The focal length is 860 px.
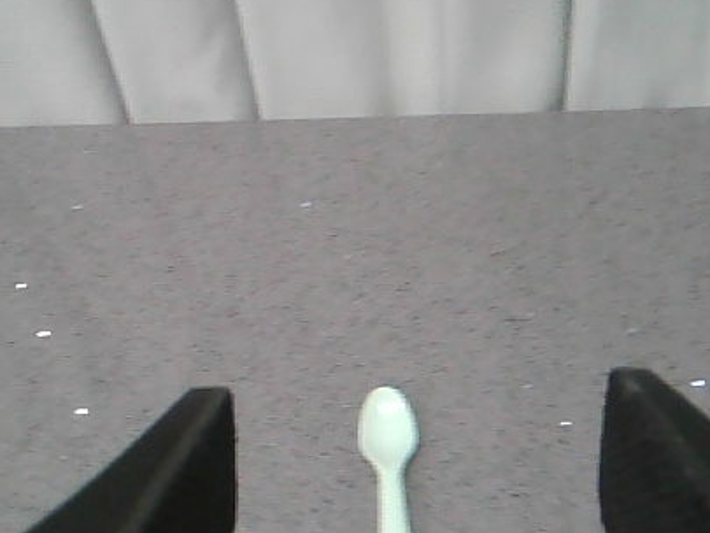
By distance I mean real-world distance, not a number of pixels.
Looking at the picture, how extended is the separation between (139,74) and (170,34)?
0.053 meters

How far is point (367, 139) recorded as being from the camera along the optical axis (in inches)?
29.72

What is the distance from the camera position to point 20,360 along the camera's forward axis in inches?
23.72

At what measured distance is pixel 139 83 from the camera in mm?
768

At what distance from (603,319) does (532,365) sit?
63 mm

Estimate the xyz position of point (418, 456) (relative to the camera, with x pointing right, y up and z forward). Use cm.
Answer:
(3.7, -11.0, 50.8)

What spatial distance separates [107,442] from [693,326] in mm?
372

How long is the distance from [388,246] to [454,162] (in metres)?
0.115

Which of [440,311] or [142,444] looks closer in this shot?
[142,444]

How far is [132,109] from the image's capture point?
78.7cm

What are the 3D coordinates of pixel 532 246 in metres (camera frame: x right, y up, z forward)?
(0.129, 0.014, 0.630)

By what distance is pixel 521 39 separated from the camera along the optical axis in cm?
70.2

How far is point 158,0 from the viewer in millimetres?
709

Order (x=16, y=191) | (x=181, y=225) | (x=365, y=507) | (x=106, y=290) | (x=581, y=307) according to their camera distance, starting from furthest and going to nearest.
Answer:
1. (x=16, y=191)
2. (x=181, y=225)
3. (x=106, y=290)
4. (x=581, y=307)
5. (x=365, y=507)

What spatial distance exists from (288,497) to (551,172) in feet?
1.118

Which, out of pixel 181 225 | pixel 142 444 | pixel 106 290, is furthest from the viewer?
pixel 181 225

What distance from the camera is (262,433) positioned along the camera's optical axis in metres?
0.534

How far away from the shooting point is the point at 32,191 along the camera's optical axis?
29.46 inches

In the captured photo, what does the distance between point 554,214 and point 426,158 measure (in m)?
0.128

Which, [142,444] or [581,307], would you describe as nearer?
[142,444]

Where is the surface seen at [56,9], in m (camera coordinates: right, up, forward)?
(-0.244, 0.211, 0.726)

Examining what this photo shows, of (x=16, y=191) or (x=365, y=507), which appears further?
(x=16, y=191)

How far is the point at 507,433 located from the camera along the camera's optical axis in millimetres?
512
